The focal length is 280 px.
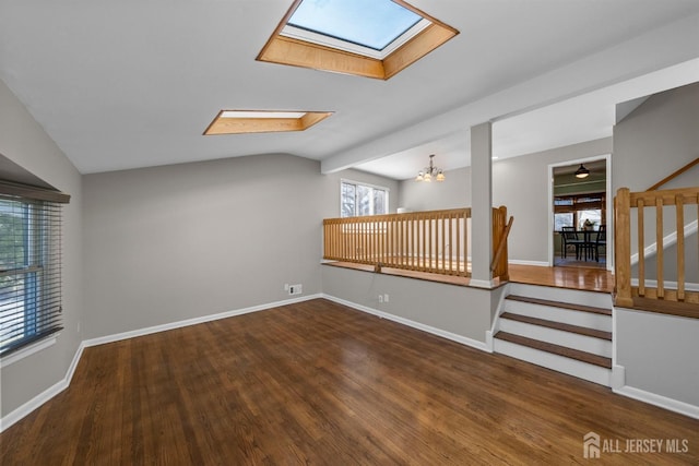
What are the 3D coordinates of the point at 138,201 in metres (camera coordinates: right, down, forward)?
(-2.92, -0.44, 3.82)

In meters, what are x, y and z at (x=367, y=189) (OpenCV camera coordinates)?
(0.47, -1.15, 7.25)

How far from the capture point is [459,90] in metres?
2.91

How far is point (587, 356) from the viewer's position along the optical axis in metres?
2.57

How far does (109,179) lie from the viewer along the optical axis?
3.65 metres

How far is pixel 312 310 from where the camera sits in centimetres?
479

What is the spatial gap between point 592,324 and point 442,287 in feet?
4.90

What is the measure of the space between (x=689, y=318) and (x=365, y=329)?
302 cm

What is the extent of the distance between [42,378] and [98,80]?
8.02 ft

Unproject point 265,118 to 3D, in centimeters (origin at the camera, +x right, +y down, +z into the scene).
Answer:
(-109, -150, 362)

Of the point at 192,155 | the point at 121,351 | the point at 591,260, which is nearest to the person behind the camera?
the point at 121,351

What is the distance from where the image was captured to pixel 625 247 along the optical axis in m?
2.40

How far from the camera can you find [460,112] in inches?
133

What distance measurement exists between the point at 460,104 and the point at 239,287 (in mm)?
4262

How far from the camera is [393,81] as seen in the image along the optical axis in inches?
104

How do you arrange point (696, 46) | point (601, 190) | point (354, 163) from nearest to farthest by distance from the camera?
point (696, 46) → point (354, 163) → point (601, 190)

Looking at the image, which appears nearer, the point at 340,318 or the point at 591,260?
the point at 340,318

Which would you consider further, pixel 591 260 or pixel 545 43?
pixel 591 260

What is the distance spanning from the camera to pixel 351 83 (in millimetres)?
2598

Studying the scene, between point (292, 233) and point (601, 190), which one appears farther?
point (601, 190)

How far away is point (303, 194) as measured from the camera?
18.2 feet

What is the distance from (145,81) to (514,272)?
17.2ft

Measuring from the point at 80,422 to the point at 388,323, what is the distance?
3.29m
